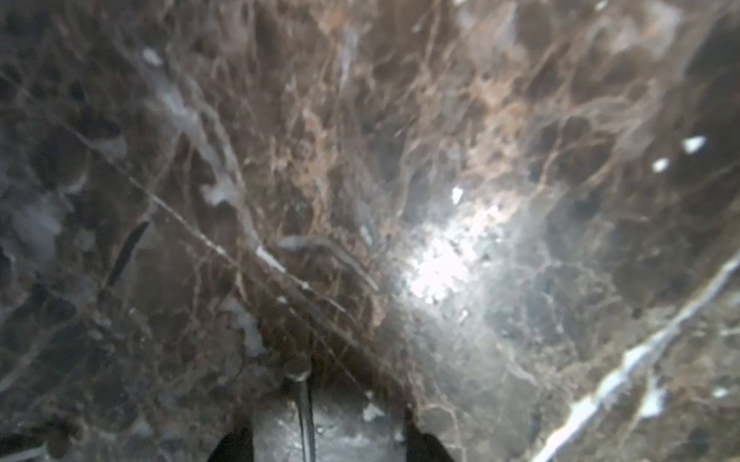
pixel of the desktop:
<441, 146>
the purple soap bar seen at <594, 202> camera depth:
Not in view
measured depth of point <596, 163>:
9 cm
